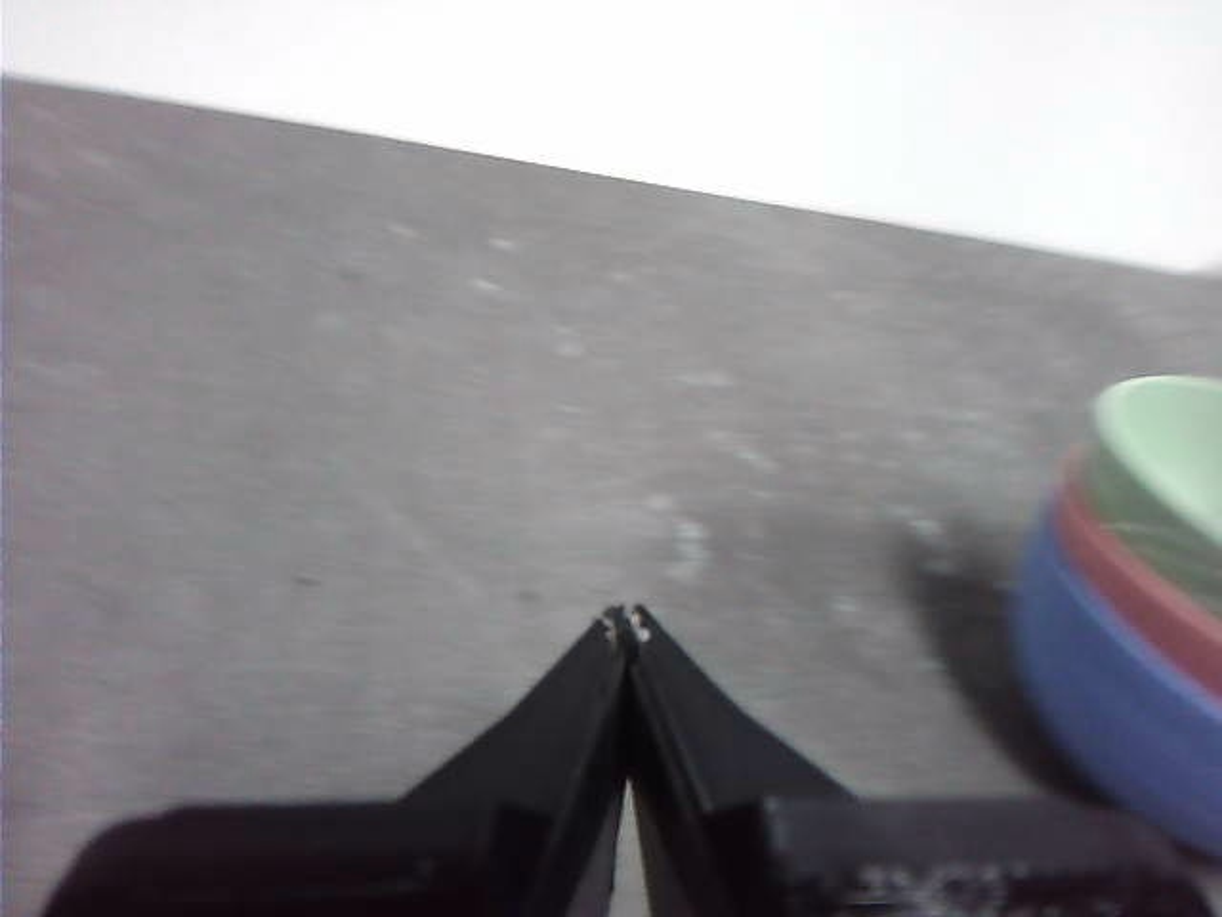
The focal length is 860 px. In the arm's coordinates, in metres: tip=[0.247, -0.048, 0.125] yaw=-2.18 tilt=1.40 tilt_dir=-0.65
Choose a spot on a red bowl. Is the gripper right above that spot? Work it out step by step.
Red bowl: pixel (1177, 625)
Spot straight below the gripper: below the image
Error right in the image ≈ 0.160 m
Error up in the image ≈ 0.078 m
Image right, in the arm's axes = (cos(yaw), sin(yaw)) = (cos(-2.18), sin(-2.18)) = (-0.572, -0.820)
Image up, in the arm's axes = (-sin(yaw), cos(yaw)) = (0.820, -0.572)
Move = error right × image right + error up × image up = 0.160 × (-0.572, -0.820) + 0.078 × (0.820, -0.572) = (-0.028, -0.176) m
Goal = tip + move = (0.247, -0.048) + (-0.028, -0.176) = (0.219, -0.224) m
Length of the move = √((-0.028)² + (-0.176)²) = 0.178 m
Lined up (within 0.02 m)? 0.178 ≥ 0.02, so no
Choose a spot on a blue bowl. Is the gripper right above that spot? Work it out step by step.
Blue bowl: pixel (1131, 717)
Spot straight below the gripper: below the image
Error right in the image ≈ 0.166 m
Error up in the image ≈ 0.077 m
Image right, in the arm's axes = (cos(yaw), sin(yaw)) = (cos(-2.18), sin(-2.18)) = (-0.572, -0.820)
Image up, in the arm's axes = (-sin(yaw), cos(yaw)) = (0.820, -0.572)
Move = error right × image right + error up × image up = 0.166 × (-0.572, -0.820) + 0.077 × (0.820, -0.572) = (-0.032, -0.180) m
Goal = tip + move = (0.247, -0.048) + (-0.032, -0.180) = (0.215, -0.228) m
Length of the move = √((-0.032)² + (-0.180)²) = 0.183 m
Lined up (within 0.02 m)? 0.183 ≥ 0.02, so no
